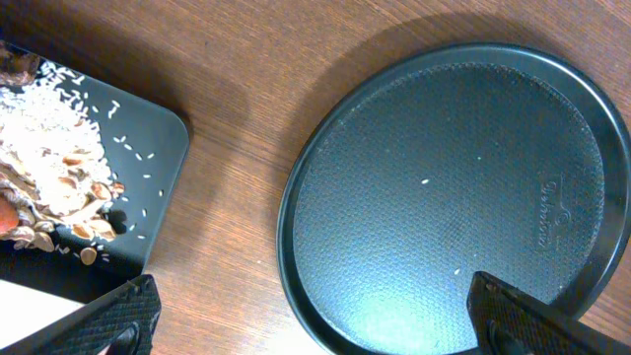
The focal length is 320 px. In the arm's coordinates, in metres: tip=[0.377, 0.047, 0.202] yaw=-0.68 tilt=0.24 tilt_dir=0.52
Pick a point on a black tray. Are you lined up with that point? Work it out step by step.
Black tray: pixel (458, 177)
Spot straight below the gripper: (296, 163)
Offset right in the image ≈ 0.164 m
Offset up in the image ≈ -0.017 m
Image right, in the arm's axes = (cos(yaw), sin(yaw)) = (cos(-0.68), sin(-0.68)) = (0.778, -0.629)
Image up, in the arm's axes = (-sin(yaw), cos(yaw)) = (0.629, 0.778)
Move = offset right × image right + offset up × image up = 0.164 × (0.778, -0.629) + (-0.017) × (0.629, 0.778) = (0.117, -0.116) m
Goal = tip + move = (0.377, 0.047) + (0.117, -0.116) = (0.494, -0.069) m
Length of the move = √(0.117² + (-0.116)²) = 0.165 m
Lined up (within 0.02 m)? 0.165 ≥ 0.02, so no
